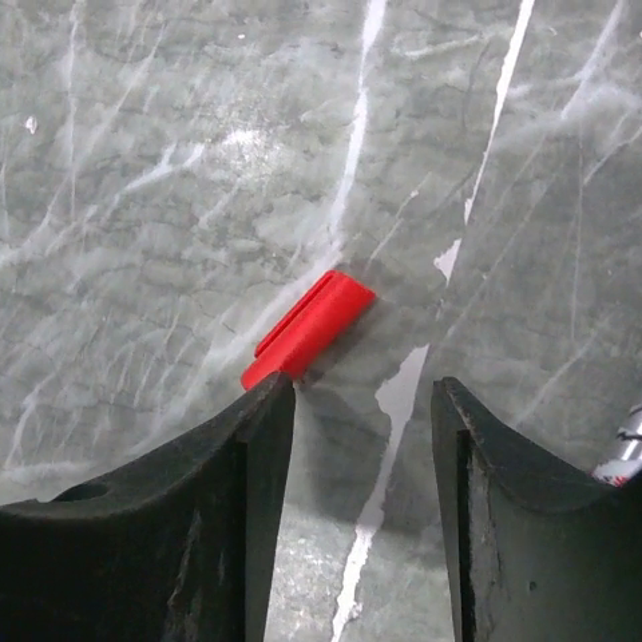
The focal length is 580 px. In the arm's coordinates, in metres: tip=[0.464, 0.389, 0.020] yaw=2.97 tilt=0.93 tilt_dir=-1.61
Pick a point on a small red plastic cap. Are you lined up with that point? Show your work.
Small red plastic cap: pixel (337, 300)
Going straight down, the gripper lands at: (369, 388)
Offset right in the image ≈ -0.006 m
Offset up in the image ≈ 0.023 m
Image right, in the arm's axes = (cos(yaw), sin(yaw)) = (cos(2.97), sin(2.97)) = (-0.985, 0.171)
Image up, in the arm's axes = (-sin(yaw), cos(yaw)) = (-0.171, -0.985)
Move = offset right × image right + offset up × image up = -0.006 × (-0.985, 0.171) + 0.023 × (-0.171, -0.985) = (0.002, -0.024) m
Target = tip + move = (0.464, 0.389) + (0.002, -0.024) = (0.466, 0.365) m
Distance to move = √(0.002² + (-0.024)²) = 0.024 m
Lined up (within 0.02 m)? 0.024 ≥ 0.02, so no
